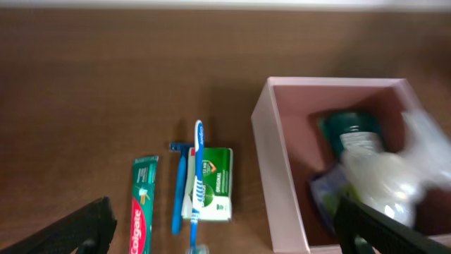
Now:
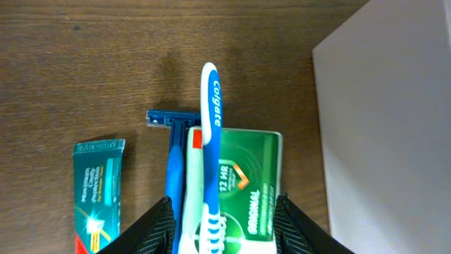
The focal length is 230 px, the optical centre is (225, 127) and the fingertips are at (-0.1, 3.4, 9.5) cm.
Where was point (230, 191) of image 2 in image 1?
[207, 173]
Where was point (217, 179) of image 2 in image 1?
[201, 168]
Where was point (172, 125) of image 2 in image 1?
[181, 148]
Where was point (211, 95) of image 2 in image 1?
[199, 132]
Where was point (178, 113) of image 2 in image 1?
[184, 143]
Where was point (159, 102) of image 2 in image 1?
[175, 140]
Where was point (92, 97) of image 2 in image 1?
[143, 139]
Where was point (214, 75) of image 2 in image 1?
[200, 124]
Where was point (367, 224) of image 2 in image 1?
[272, 182]
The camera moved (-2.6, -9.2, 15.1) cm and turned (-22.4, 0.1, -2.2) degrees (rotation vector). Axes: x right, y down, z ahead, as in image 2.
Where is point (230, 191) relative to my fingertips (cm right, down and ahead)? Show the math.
Match in image 1: (207, 173)
Lens distortion: small
Corrected for the turn = (207, 173) rotated by (22.4, -0.1, 2.2) degrees = (207, 81)
Disparity in y = 81 - 191 = -110 px
Pixels from centre = 81 - 127 = -46 px
Depth = (focal length * move down - pixels from centre * move ahead) / disparity = (230 * (-9.2) - (-46) * 15.1) / (-110) = (-2116 - (-694.6)) / (-110) = -1421.4 / (-110) = 12.9 cm
Right of the camera = (x - centre x) * depth / focal length = (230 - 225) * 12.9 / 230 = 0.3 cm
Down from the camera = (y - centre y) * depth / focal length = (191 - 127) * 12.9 / 230 = 3.6 cm
Offset = (right, down, depth) - fingertips = (0.3, 3.6, 12.9) - (-0.1, 3.4, 9.5) = (0.4, 0.2, 3.4) cm
Is that point where the fingertips would close? no
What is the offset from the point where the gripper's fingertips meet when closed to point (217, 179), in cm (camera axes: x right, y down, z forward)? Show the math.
Match in image 1: (201, 168)
Lens distortion: small
Corrected for the turn = (201, 168) rotated by (22.4, -0.1, 2.2) degrees = (201, 76)
Disparity in y = 76 - 179 = -103 px
Pixels from centre = 76 - 127 = -51 px
Depth = (focal length * move down - pixels from centre * move ahead) / disparity = (230 * (-9.2) - (-51) * 15.1) / (-103) = (-2116 - (-770.1)) / (-103) = -1345.9 / (-103) = 13.1 cm
Right of the camera = (x - centre x) * depth / focal length = (217 - 225) * 13.1 / 230 = -0.5 cm
Down from the camera = (y - centre y) * depth / focal length = (179 - 127) * 13.1 / 230 = 3.0 cm
Offset = (right, down, depth) - fingertips = (-0.5, 3.0, 13.1) - (-0.1, 3.4, 9.5) = (-0.4, -0.4, 3.6) cm
Is that point where the fingertips would close? no
